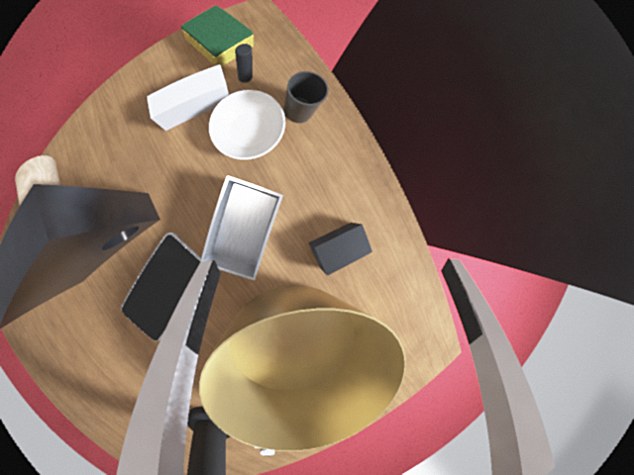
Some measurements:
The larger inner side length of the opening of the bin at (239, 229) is 0.087 m.
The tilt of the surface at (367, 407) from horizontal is 81°.
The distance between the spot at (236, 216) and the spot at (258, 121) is 0.120 m.
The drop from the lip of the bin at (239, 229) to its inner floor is 0.049 m.
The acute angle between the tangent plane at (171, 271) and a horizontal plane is 0°.
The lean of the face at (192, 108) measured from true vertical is 0°.
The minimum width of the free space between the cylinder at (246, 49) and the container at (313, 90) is 0.056 m.
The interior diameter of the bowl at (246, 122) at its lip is 0.084 m.
